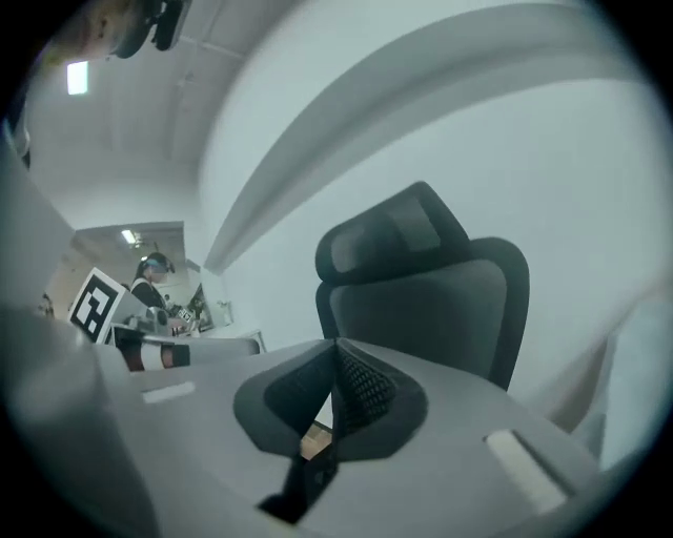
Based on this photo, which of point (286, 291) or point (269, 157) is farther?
point (286, 291)

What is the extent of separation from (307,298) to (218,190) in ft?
3.249

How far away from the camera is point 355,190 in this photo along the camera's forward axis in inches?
18.31

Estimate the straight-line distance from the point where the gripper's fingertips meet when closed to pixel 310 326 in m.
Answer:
0.636

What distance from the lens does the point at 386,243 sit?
14.26 inches

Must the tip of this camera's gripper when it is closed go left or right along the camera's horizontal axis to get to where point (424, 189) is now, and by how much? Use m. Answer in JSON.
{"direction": "right", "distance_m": 0.168}

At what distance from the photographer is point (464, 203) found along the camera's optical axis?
291mm

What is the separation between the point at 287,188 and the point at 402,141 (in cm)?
51.2

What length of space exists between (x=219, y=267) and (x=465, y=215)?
2107 millimetres

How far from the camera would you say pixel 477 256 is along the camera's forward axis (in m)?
0.239

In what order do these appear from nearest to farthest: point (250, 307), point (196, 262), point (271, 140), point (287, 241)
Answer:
point (271, 140) < point (287, 241) < point (250, 307) < point (196, 262)

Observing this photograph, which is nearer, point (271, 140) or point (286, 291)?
point (271, 140)

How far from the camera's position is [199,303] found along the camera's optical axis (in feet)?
5.463

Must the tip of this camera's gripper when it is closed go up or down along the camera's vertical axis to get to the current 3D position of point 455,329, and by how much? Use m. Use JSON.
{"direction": "down", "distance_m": 0.081}

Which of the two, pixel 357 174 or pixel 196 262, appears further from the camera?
pixel 196 262

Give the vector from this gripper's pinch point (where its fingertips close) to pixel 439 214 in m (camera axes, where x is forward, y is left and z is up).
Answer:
(0.131, -0.181, 0.140)

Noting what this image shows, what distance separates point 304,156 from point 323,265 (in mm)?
446

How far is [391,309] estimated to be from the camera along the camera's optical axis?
0.374 meters

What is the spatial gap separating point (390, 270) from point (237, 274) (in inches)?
51.38

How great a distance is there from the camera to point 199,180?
1495mm

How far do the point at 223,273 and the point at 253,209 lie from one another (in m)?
1.136

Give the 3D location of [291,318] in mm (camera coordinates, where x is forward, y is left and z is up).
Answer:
(782, 235, -275)

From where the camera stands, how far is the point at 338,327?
1.627 feet

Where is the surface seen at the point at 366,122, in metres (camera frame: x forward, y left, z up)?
(0.401, -0.093, 0.459)

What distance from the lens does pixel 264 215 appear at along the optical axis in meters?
0.821

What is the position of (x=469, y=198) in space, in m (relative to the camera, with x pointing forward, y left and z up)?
(0.282, -0.300, 0.154)

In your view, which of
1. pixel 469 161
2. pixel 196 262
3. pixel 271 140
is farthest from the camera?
pixel 196 262
